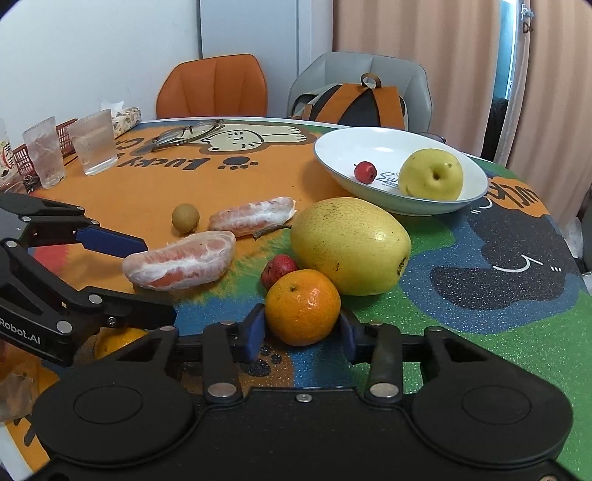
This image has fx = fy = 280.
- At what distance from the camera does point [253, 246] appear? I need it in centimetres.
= 22.1
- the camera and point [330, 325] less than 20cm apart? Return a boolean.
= true
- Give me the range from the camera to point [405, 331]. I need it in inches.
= 6.3
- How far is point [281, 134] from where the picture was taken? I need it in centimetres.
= 44.5
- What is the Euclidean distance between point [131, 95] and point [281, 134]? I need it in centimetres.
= 77.8
